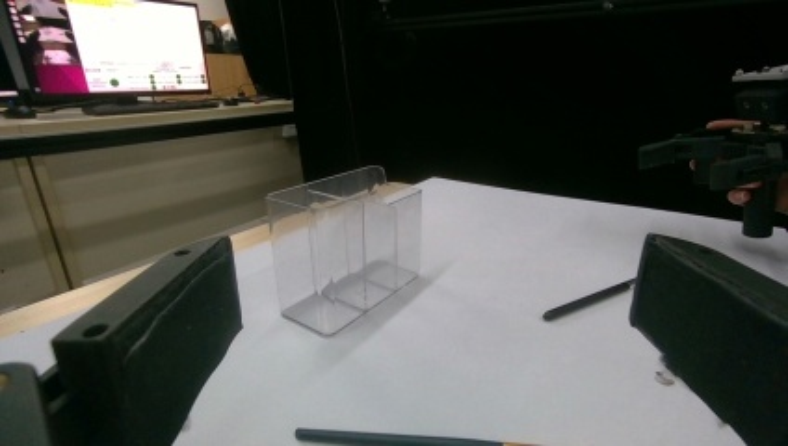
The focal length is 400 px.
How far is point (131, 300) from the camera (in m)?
0.060
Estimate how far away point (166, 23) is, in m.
1.609
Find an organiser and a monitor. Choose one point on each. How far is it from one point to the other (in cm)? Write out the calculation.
Organiser: pixel (344, 246), depth ≈ 29.0 cm
Monitor: pixel (121, 47), depth ≈ 150.1 cm
Offset in the image plane ≈ 119.8 cm
Depth offset = 150.1 - 29.0 = 121.1 cm
Distance = √(offset in the image plane² + depth offset²) = √(119.8² + 121.1²) = 170.3 cm
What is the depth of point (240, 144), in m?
1.688
